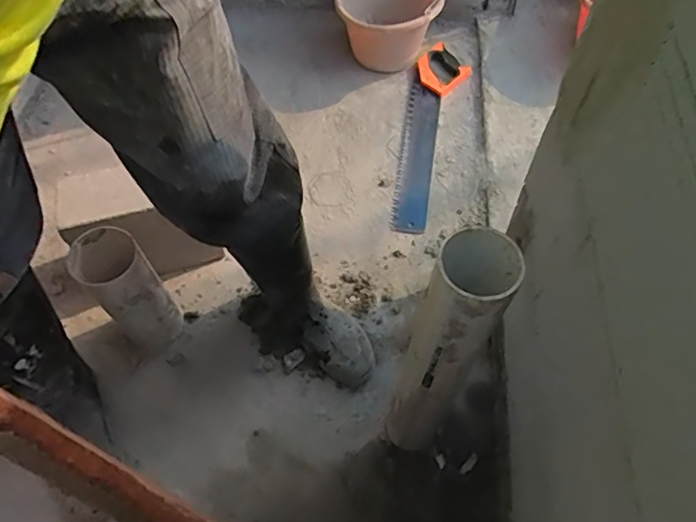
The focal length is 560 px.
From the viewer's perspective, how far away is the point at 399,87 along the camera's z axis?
139.4 centimetres

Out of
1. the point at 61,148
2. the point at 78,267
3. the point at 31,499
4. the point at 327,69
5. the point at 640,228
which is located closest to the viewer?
the point at 640,228

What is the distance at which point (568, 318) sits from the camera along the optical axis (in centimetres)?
62.6

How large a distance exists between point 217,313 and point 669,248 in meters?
0.755

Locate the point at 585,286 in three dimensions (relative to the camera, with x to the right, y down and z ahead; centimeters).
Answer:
(25.3, 2.6, 58.5)

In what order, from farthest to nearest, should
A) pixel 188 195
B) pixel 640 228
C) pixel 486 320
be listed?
pixel 188 195, pixel 486 320, pixel 640 228

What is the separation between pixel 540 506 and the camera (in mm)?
714

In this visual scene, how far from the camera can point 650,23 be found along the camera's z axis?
45.3cm

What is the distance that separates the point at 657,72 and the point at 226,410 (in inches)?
30.58

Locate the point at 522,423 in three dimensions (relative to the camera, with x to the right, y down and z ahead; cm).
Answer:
(24.3, 22.4, 77.4)

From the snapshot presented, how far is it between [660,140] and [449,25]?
4.183 ft

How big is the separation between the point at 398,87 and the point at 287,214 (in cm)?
83.7

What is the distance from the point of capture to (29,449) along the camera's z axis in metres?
0.514

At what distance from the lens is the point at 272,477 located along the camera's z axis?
89.2 cm

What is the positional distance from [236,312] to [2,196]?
0.480 metres

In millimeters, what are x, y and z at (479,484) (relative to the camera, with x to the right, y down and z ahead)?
(204, 344, 868)

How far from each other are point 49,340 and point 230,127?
0.405 meters

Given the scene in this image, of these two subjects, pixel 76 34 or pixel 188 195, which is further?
pixel 188 195

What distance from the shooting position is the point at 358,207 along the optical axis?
3.842ft

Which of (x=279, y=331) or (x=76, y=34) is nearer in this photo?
(x=76, y=34)

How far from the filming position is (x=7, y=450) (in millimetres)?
509

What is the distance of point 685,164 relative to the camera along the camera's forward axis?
38.9cm
